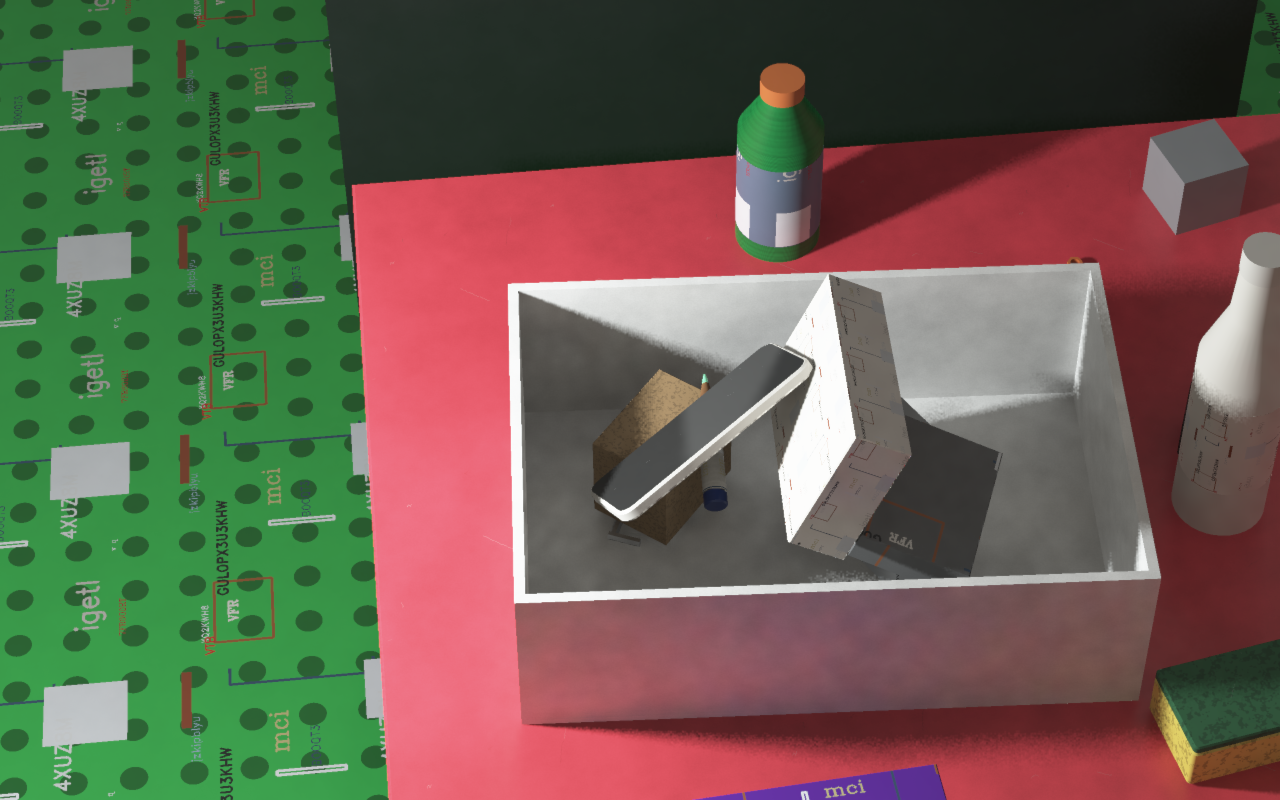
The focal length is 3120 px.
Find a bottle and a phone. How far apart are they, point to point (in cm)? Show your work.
Bottle: at (1234, 403), depth ≈ 191.4 cm
Phone: at (700, 431), depth ≈ 190.3 cm
Offset across the image ≈ 32.9 cm
Depth offset = 191.4 - 190.3 = 1.1 cm
Distance = √(offset across the image² + depth offset²) = √(32.9² + 1.1²) = 32.9 cm
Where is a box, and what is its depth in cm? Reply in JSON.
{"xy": [839, 420], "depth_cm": 183.0}
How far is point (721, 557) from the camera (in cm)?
199.4
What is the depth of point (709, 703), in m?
1.903
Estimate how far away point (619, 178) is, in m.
2.231
